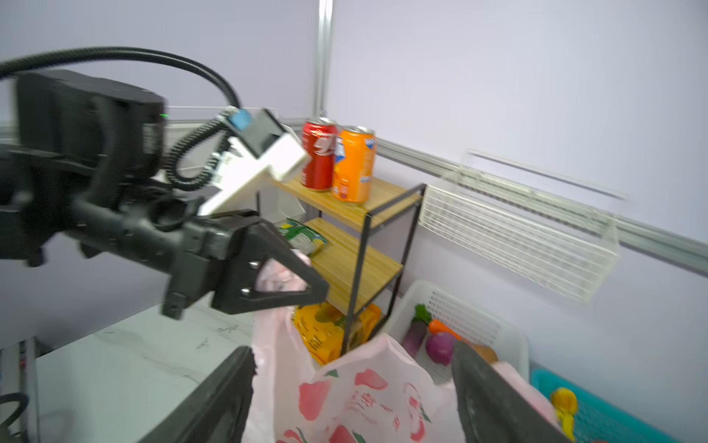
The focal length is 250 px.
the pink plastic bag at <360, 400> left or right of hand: Right.
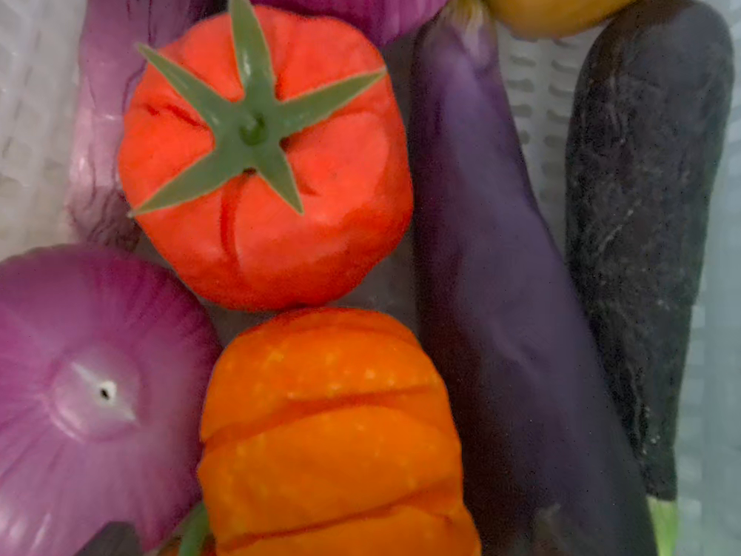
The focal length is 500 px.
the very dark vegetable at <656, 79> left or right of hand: Right.
